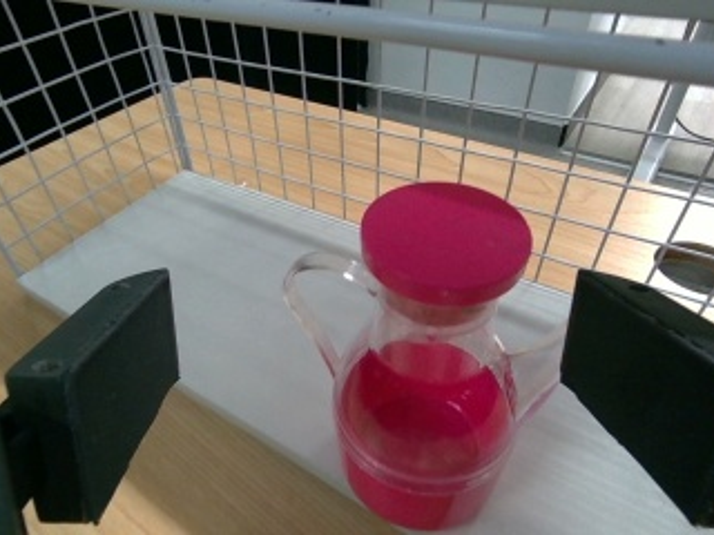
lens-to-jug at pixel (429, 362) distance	135mm
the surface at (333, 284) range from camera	282mm
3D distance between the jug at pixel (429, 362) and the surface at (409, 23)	87mm
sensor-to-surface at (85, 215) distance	373mm
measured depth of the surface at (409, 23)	80mm
